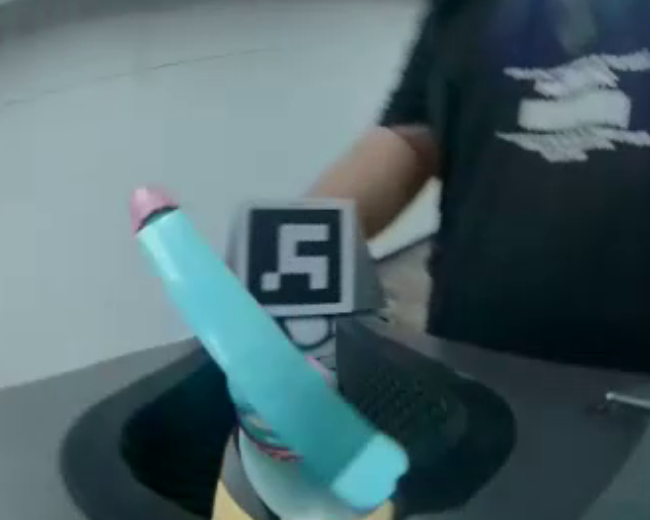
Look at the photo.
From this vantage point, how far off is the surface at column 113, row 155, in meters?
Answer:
~1.938 m
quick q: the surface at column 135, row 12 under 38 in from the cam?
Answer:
No
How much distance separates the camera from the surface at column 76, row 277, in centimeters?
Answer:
~203.6 cm
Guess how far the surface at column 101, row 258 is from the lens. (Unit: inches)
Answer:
~82.7 in
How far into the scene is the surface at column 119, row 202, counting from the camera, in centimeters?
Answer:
~206.1 cm
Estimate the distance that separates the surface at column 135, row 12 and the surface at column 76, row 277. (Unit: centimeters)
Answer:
~236.8 cm
